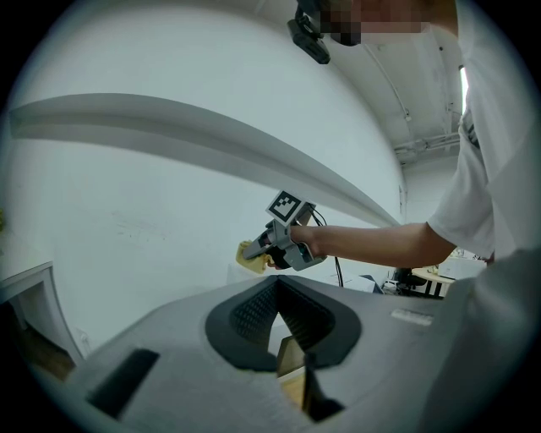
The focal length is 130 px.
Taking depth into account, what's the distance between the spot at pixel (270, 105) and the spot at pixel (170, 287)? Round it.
88 centimetres

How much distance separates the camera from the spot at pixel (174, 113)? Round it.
34 centimetres

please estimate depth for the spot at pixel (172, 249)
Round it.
43 centimetres

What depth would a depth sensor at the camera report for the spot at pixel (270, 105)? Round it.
45 centimetres

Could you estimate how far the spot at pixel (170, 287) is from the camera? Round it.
41 centimetres

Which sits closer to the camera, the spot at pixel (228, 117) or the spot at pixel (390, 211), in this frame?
the spot at pixel (228, 117)

